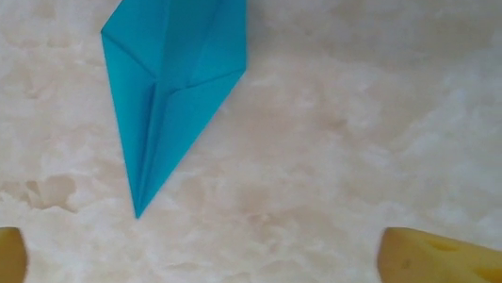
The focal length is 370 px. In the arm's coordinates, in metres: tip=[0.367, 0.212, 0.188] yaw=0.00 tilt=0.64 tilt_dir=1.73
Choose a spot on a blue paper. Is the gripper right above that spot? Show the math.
Blue paper: at (174, 37)
Going straight down, the gripper lands at: (229, 200)
Offset right in the picture: about -0.035 m
Offset up in the picture: about 0.113 m
Picture right, in the arm's axes = (cos(yaw), sin(yaw)) = (cos(0.00), sin(0.00)) = (1.000, 0.000)
Picture up, in the arm's axes = (-sin(yaw), cos(yaw)) = (0.000, 1.000)
Move = offset right * picture right + offset up * picture up = -0.035 * (1.000, 0.000) + 0.113 * (0.000, 1.000) = (-0.035, 0.113) m
New position = tip + move = (0.367, 0.212) + (-0.035, 0.113) = (0.332, 0.325) m
Length of the move = sqrt((-0.035)^2 + 0.113^2) = 0.118 m
Lined up (within 0.02 m)? 0.118 >= 0.02, so no
